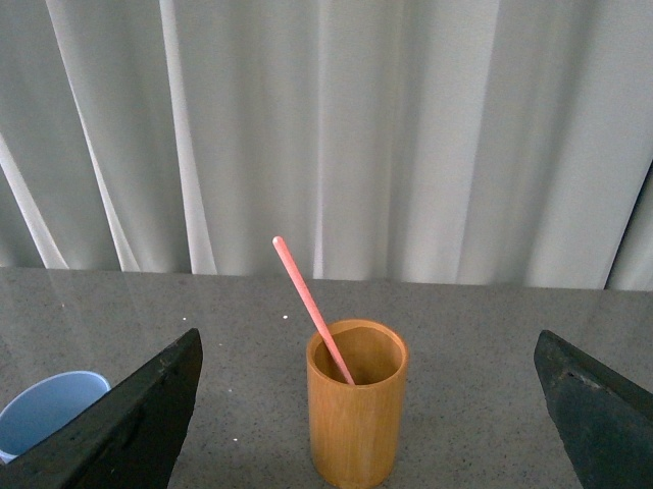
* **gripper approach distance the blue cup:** 144 millimetres
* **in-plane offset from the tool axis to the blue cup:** Left by 240 millimetres; down by 207 millimetres
